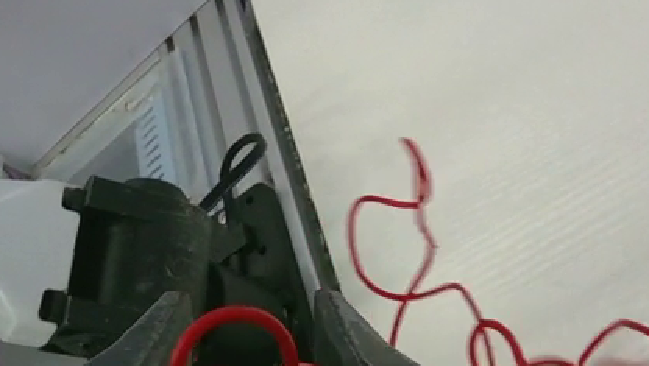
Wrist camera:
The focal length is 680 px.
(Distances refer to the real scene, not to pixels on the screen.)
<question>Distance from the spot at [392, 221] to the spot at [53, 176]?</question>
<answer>About 39.2 cm apart.</answer>
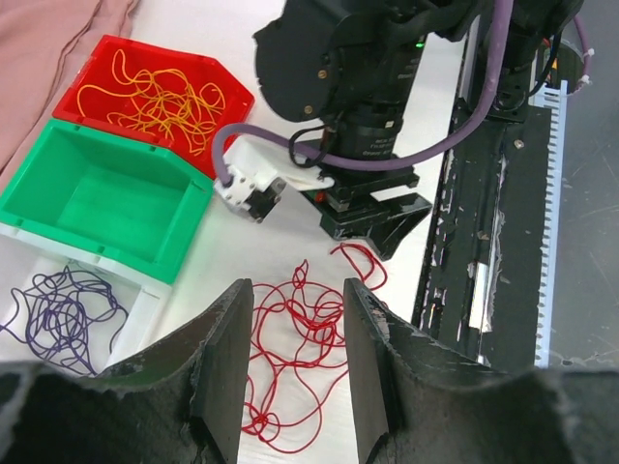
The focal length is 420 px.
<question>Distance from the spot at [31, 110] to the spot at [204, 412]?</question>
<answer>About 57.2 cm apart.</answer>
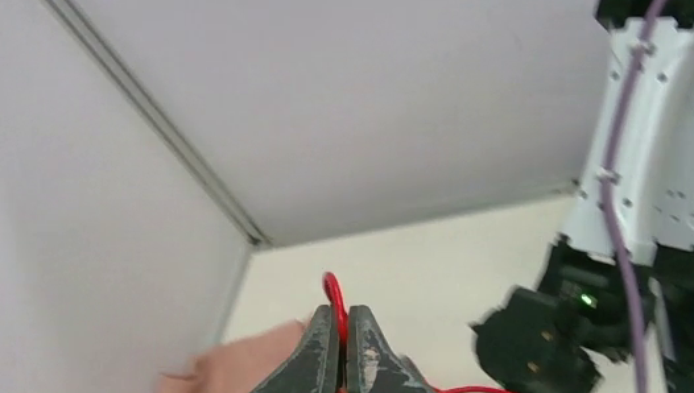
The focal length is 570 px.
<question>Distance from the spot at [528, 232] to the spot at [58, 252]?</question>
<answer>About 70.1 cm apart.</answer>
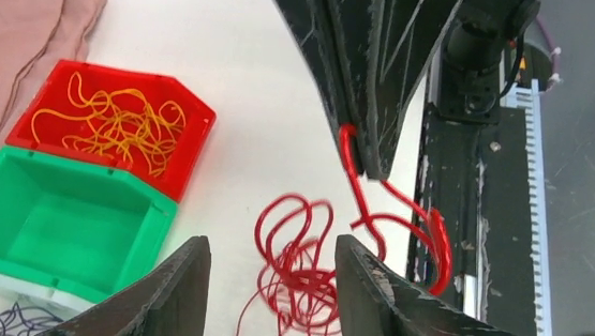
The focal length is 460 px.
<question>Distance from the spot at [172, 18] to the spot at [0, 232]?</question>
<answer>About 36.2 cm apart.</answer>
